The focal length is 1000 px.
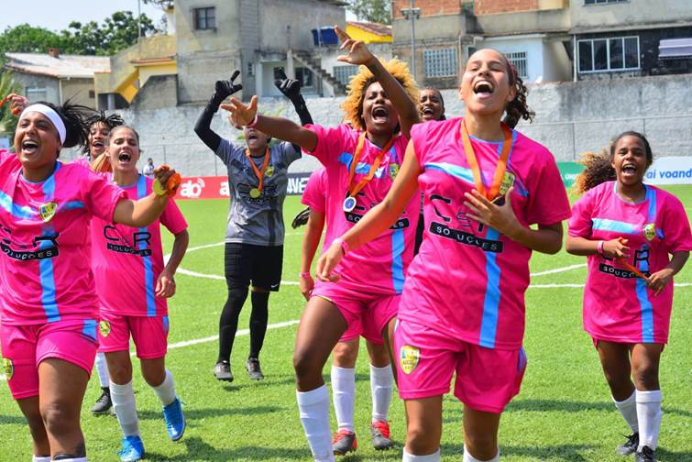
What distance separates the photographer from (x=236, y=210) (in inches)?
395

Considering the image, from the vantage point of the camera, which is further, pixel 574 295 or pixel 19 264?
pixel 574 295

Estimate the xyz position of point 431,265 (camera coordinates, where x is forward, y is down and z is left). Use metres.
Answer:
(5.10, 0.18, -0.44)

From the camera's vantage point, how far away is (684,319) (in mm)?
11680

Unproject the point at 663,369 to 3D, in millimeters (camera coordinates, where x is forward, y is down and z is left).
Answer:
(9266, 1289, -2944)

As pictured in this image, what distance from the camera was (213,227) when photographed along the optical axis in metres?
25.0

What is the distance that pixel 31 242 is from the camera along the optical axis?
218 inches

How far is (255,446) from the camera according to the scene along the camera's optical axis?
7.29 metres

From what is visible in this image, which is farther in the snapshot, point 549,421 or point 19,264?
point 549,421

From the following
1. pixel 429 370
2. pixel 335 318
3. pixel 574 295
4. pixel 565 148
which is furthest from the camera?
pixel 565 148

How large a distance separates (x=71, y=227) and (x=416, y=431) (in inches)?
87.6

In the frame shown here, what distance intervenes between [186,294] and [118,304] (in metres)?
7.52

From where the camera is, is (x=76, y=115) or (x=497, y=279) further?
(x=76, y=115)

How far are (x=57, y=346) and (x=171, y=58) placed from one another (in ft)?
213

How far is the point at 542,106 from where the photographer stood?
151 ft

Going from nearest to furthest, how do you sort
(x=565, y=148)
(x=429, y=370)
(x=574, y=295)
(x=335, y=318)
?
1. (x=429, y=370)
2. (x=335, y=318)
3. (x=574, y=295)
4. (x=565, y=148)

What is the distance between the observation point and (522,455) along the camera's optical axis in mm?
6910

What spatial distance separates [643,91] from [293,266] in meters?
31.3

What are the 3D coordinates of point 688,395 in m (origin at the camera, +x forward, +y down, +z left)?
(8.40, 1.38, -2.88)

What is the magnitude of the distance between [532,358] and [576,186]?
2.55m

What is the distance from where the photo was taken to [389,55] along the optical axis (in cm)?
5809

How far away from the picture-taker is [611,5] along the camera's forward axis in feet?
167

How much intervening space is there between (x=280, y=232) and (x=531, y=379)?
2.88 metres
